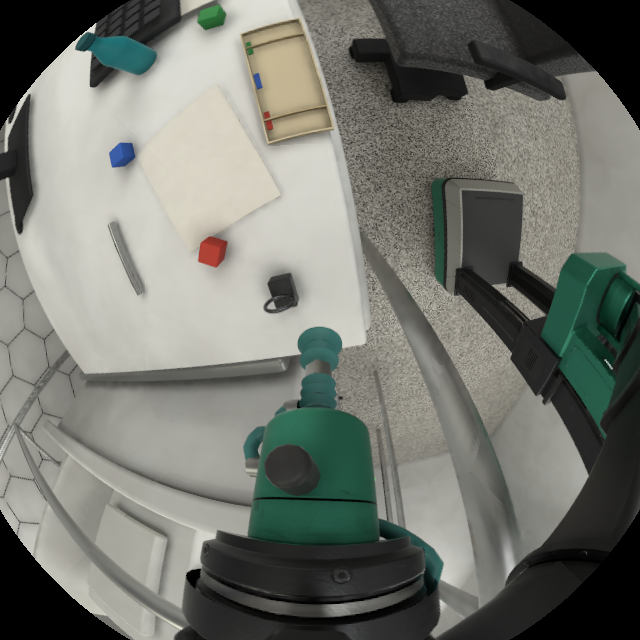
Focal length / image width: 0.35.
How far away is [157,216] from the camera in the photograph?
0.28 m

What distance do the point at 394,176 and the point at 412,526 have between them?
363.2cm

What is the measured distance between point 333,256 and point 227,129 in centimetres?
25.3

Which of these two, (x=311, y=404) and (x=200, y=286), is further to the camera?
(x=200, y=286)

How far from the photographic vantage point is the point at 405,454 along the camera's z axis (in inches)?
99.67

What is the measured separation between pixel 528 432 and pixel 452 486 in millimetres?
1298

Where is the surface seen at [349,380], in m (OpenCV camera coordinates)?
(0.221, 0.453, 1.627)

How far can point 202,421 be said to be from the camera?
22.68 inches

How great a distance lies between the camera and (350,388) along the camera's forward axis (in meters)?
1.68

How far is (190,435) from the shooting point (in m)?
0.53

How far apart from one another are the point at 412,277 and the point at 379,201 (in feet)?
1.50

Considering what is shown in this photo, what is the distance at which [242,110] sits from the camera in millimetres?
201

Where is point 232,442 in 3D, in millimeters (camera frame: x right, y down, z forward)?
(-233, 326, 505)

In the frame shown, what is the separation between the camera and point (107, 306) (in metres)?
0.38

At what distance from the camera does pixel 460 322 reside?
4.332 ft

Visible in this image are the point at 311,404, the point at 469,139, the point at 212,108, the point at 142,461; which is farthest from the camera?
the point at 469,139

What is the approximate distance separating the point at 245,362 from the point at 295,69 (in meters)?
0.71

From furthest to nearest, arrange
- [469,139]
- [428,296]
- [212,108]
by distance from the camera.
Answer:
1. [428,296]
2. [469,139]
3. [212,108]

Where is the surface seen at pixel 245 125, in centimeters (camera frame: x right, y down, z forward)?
(-10.3, -26.8, 21.5)

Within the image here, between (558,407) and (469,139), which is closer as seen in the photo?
(558,407)

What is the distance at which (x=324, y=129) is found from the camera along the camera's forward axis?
21.5cm

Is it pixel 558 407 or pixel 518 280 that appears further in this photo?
pixel 518 280

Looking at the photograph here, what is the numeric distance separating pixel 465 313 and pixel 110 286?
1723 mm
